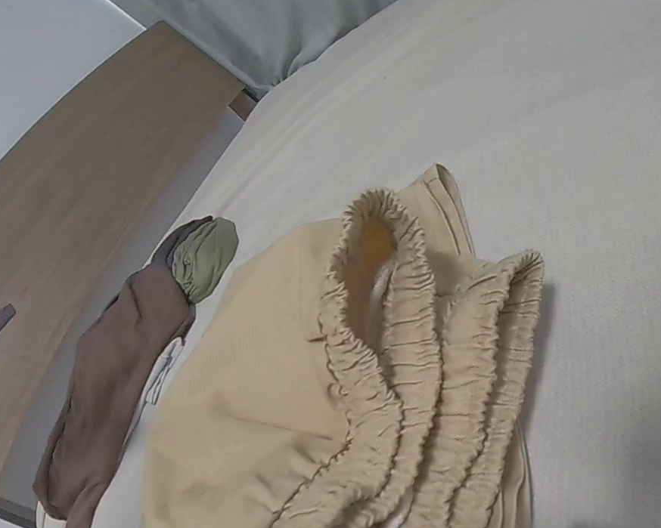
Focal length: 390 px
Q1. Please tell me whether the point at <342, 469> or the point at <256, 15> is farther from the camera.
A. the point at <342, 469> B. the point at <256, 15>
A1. B

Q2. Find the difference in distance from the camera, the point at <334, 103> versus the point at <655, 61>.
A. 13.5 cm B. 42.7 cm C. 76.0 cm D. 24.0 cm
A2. B

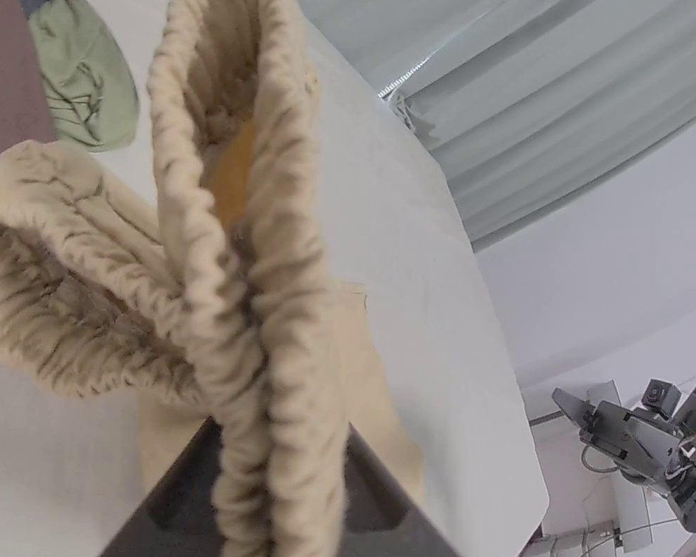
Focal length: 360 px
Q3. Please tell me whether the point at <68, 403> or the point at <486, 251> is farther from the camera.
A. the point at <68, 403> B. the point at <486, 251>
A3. B

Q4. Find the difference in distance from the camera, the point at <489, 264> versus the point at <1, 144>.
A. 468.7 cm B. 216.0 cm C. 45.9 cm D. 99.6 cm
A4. B

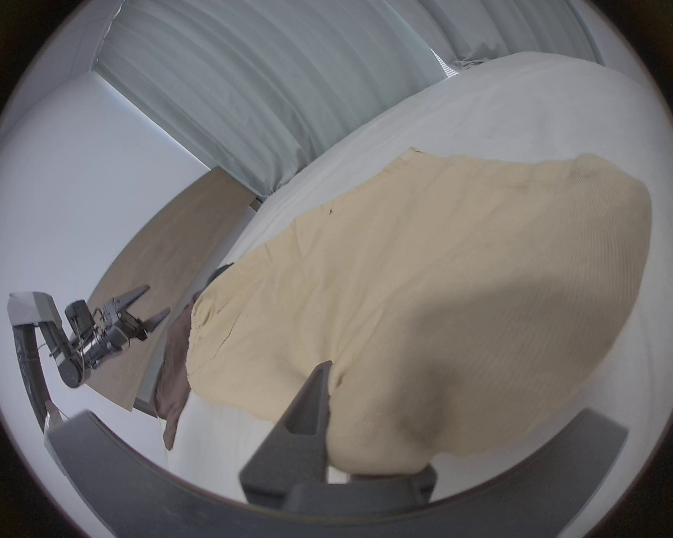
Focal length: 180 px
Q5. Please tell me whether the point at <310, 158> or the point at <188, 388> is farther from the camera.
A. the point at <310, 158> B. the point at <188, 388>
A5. A

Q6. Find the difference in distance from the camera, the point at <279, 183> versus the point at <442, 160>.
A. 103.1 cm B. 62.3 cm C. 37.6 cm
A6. A

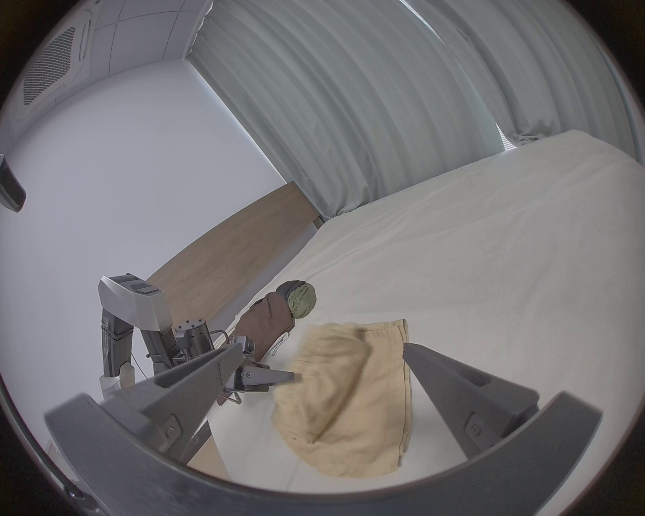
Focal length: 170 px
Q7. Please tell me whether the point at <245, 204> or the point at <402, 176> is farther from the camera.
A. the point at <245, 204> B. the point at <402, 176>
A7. A

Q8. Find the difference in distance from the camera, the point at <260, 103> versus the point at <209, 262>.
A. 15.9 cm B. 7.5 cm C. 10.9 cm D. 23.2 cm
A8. A

